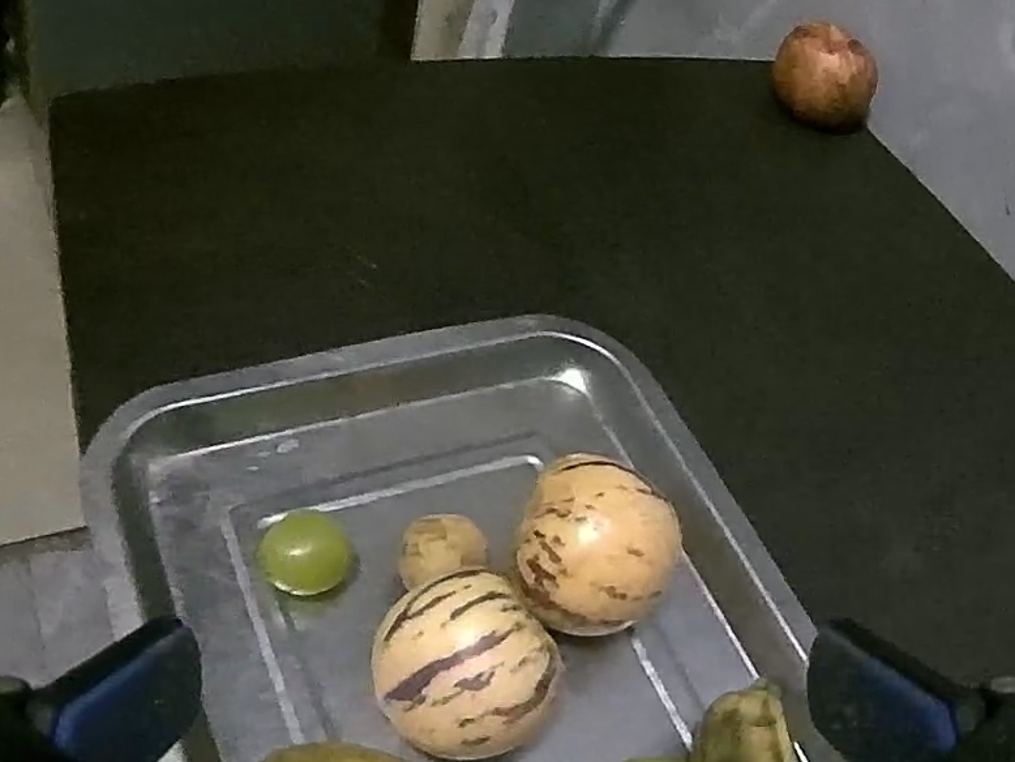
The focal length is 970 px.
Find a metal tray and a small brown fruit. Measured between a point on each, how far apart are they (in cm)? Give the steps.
Metal tray: pixel (183, 431), depth ~ 31.1 cm
Small brown fruit: pixel (441, 551), depth ~ 28.0 cm
Offset in the image plane ~ 9.5 cm
Depth offset = 31.1 - 28.0 = 3.1 cm
Straight-line distance = sqrt(offset in the image plane**2 + depth offset**2) = sqrt(9.5**2 + 3.1**2) = 10.0 cm
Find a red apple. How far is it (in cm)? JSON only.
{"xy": [822, 75], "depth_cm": 52.1}
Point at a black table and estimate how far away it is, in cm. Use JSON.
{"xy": [496, 222], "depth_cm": 42.6}
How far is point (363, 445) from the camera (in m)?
0.33
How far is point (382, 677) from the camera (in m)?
0.24
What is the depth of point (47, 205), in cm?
142.3
